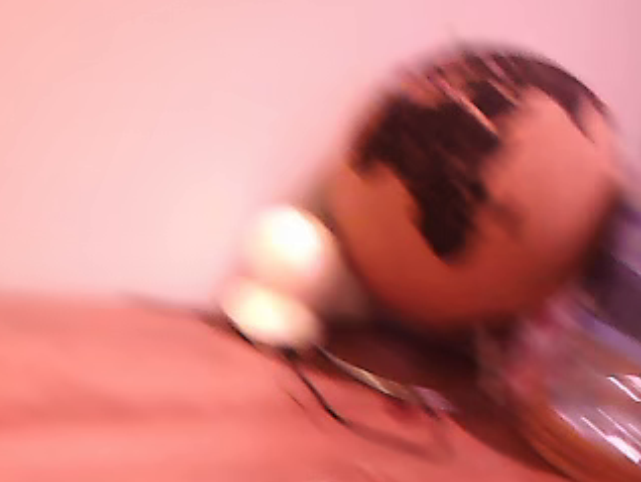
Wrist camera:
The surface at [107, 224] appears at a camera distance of 31.0in.
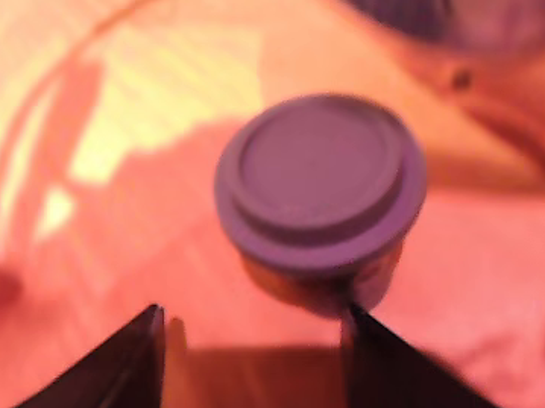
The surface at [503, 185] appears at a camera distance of 6.2in.
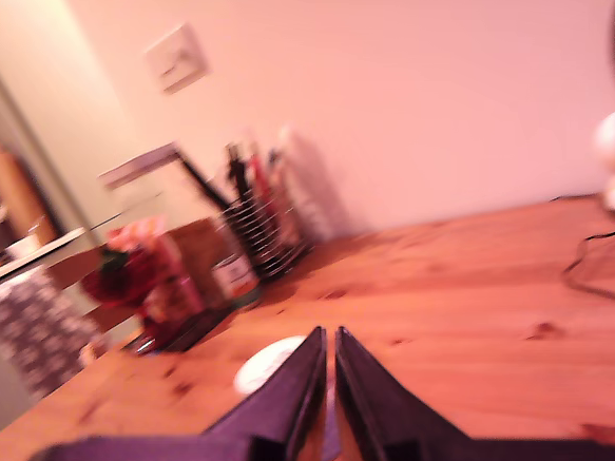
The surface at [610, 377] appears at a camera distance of 13.9in.
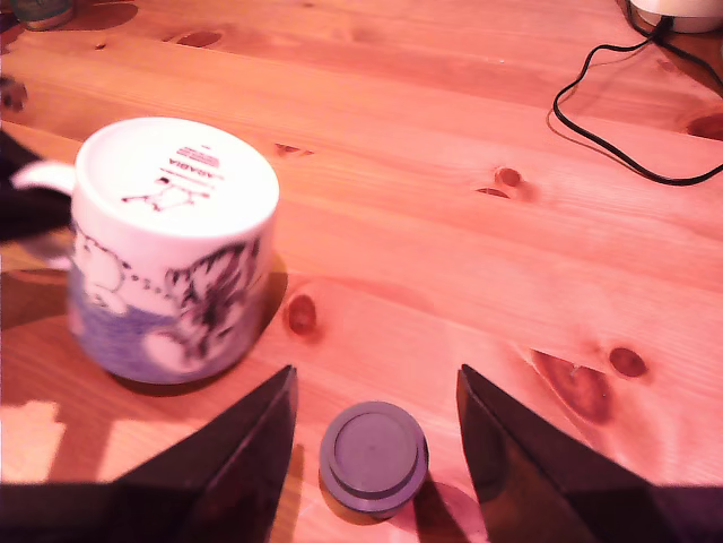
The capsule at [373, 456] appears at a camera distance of 6.8in.
